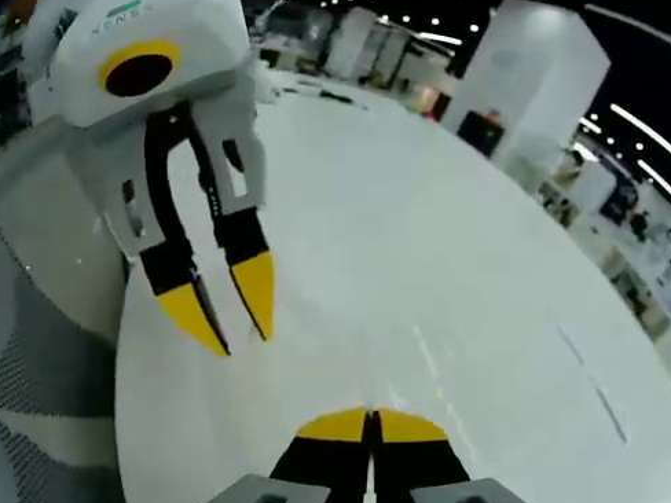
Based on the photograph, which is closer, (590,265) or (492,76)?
(590,265)

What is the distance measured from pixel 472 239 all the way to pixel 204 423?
439mm

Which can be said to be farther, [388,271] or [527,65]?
[527,65]

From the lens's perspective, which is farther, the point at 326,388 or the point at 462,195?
the point at 462,195

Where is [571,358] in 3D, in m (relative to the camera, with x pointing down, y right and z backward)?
(0.157, 0.340, -0.299)

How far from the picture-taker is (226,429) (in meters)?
0.16

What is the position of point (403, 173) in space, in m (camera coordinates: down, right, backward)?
(-0.148, 0.127, -0.527)

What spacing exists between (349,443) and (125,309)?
223mm

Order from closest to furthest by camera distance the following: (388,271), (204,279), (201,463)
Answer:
1. (201,463)
2. (204,279)
3. (388,271)

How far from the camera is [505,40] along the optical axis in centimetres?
134.8

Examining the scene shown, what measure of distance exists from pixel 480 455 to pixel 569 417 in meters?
0.17

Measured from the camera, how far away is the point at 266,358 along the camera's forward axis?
0.21 m

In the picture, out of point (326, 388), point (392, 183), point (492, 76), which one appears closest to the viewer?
point (326, 388)

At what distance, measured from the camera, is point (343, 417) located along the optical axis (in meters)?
0.09

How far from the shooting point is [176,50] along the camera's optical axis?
75 millimetres

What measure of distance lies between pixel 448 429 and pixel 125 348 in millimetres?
276

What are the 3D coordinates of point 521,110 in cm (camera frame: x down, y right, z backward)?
(-92.1, 115.1, -140.8)

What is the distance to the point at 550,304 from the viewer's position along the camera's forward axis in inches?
14.85

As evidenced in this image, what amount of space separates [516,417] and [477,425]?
2.23 inches

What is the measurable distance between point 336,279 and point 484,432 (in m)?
0.21

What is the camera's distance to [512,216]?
22.58 inches

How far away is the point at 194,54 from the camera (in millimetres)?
80

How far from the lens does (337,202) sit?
393 millimetres
